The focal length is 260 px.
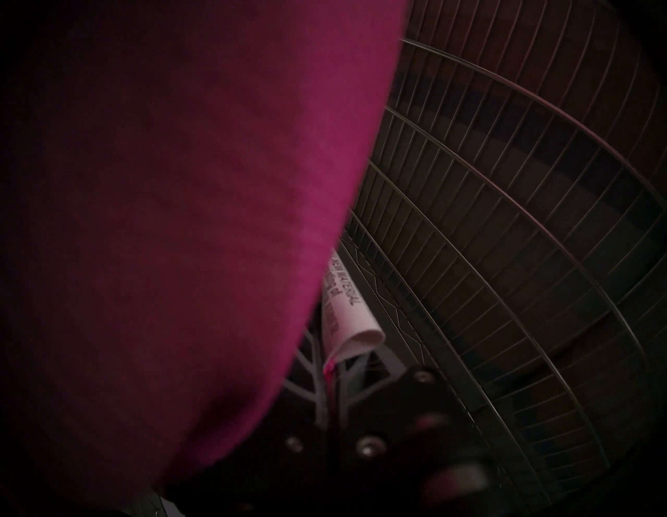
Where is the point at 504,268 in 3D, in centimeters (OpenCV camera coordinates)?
(15.6, 1.4, 21.3)

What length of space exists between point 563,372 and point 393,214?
0.810 feet

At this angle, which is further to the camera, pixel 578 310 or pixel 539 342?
pixel 539 342

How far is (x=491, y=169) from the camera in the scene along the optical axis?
7.99 inches

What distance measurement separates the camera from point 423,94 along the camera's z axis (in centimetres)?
24.1

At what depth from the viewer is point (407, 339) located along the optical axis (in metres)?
0.346

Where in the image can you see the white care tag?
(347,307)

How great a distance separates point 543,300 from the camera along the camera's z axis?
18.5 cm

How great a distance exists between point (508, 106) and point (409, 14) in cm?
15.0

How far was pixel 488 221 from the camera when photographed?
21.8 centimetres

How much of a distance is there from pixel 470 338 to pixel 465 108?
0.762 ft

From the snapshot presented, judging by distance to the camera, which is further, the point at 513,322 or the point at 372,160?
the point at 372,160

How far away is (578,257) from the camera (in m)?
0.154

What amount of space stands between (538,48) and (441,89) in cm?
9.9

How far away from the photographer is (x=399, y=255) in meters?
0.343

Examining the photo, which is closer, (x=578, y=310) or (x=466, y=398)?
(x=578, y=310)

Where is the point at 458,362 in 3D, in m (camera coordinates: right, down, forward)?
(0.152, 0.130, 0.282)

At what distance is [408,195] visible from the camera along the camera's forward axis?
0.300m
